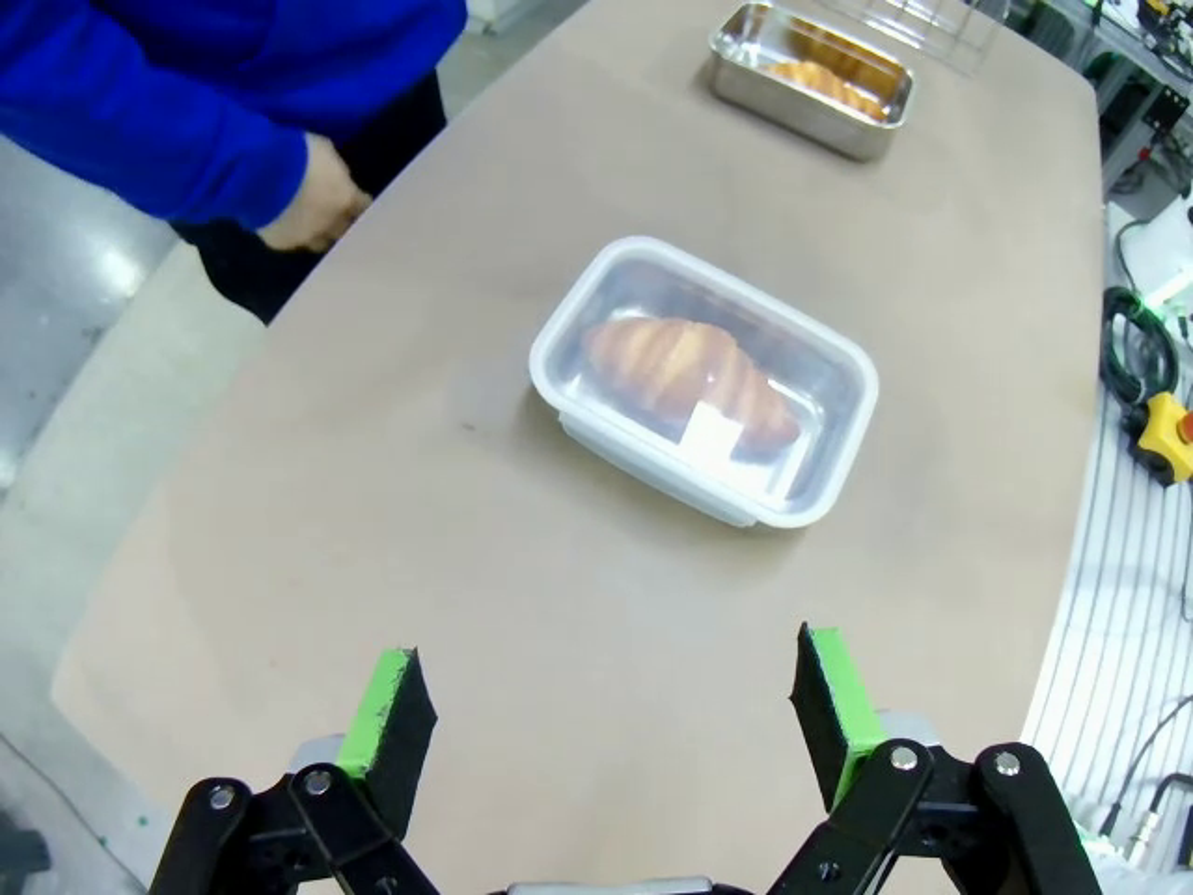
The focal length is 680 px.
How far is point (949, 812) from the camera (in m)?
0.08
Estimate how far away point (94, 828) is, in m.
1.00
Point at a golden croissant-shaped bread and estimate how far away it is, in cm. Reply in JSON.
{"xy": [668, 364], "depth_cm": 40.6}
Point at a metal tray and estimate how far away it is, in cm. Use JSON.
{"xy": [765, 36], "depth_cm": 58.1}
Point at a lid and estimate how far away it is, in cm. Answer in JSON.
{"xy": [731, 392], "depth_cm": 40.5}
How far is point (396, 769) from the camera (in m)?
0.11
